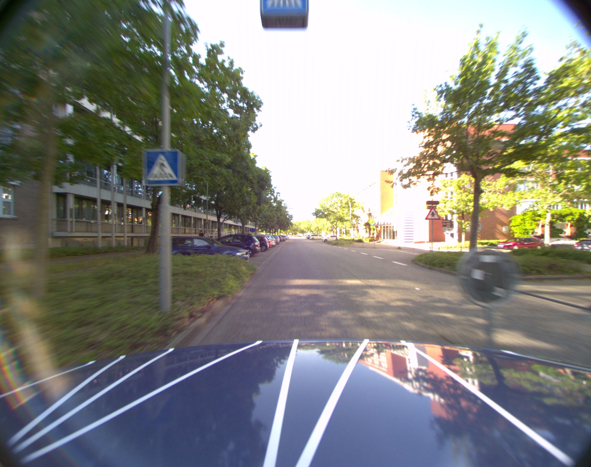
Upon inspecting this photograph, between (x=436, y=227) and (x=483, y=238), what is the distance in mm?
7702

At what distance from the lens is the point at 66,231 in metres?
15.3

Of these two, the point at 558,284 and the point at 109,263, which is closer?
the point at 558,284

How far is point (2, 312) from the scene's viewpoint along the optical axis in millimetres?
3091

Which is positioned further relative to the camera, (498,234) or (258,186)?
(498,234)

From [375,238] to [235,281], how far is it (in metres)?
45.4

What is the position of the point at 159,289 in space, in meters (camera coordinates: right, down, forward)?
(-3.12, 1.23, 4.73)

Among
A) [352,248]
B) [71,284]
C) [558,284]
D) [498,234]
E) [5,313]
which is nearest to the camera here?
[5,313]

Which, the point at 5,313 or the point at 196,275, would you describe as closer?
the point at 5,313

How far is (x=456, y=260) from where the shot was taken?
915 centimetres

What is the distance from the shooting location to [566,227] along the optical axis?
33.8 m

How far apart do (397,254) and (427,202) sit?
72.0ft

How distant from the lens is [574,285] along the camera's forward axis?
6.61 m

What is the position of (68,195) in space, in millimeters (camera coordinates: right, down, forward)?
(-16903, -2959, 15343)

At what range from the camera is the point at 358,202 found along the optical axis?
49032mm

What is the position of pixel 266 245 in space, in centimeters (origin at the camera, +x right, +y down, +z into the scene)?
(-272, 91, 1874)

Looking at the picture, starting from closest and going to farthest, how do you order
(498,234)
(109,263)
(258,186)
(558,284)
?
(558,284) → (109,263) → (258,186) → (498,234)

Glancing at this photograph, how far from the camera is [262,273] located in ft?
30.4

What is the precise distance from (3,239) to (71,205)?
13.1 ft

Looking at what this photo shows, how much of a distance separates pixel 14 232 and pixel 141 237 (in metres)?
11.0

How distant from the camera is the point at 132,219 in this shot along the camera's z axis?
75.1 feet

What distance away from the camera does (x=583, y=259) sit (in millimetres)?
9607

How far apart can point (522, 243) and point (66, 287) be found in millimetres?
37463
